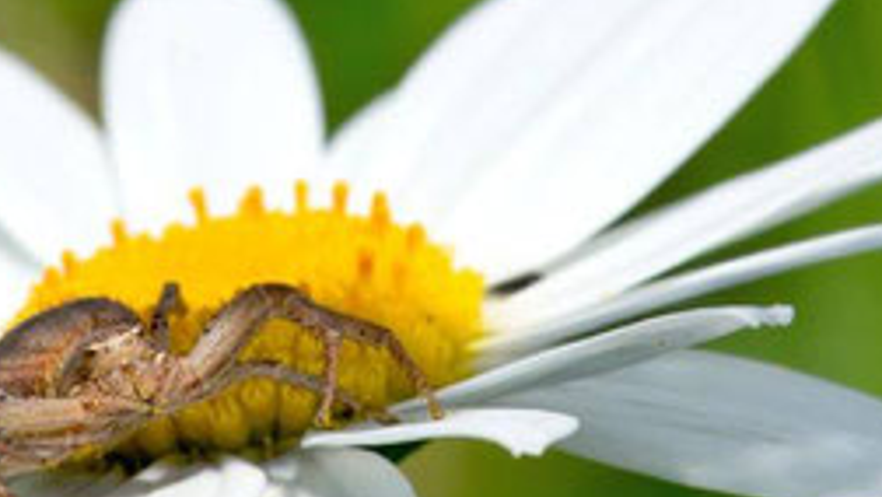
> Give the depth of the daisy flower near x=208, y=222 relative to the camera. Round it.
11 cm
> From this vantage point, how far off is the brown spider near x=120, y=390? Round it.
10 cm
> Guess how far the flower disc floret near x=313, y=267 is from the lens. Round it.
11 cm
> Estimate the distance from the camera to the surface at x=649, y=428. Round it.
10 cm
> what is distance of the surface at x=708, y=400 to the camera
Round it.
10 cm
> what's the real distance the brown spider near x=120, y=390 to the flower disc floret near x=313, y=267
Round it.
1 cm
